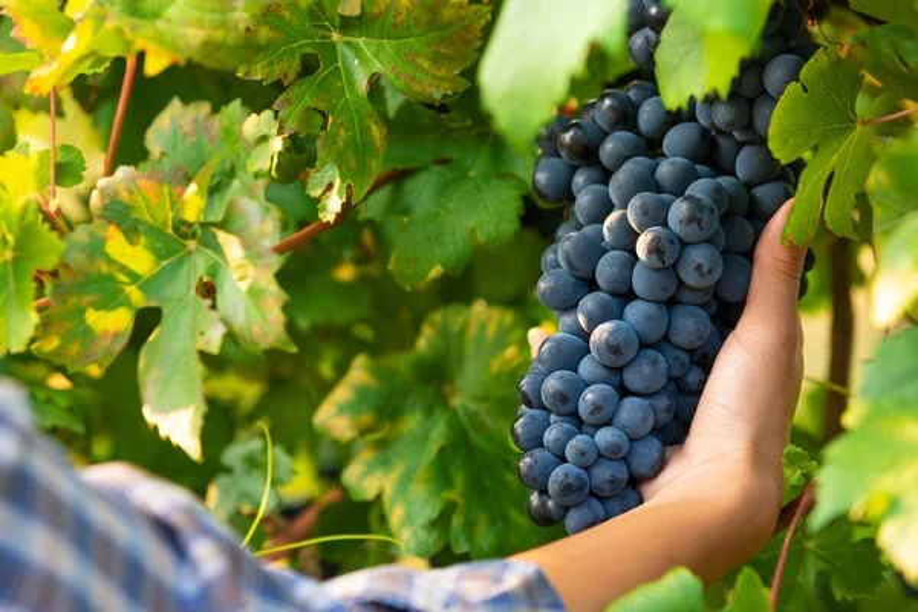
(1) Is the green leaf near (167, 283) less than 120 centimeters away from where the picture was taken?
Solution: Yes
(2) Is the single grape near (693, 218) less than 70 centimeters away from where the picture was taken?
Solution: Yes
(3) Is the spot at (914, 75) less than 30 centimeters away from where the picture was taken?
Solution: No
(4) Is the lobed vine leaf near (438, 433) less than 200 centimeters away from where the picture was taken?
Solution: Yes
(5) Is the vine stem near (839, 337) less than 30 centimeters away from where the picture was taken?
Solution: No
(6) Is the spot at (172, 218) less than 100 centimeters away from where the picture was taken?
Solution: Yes
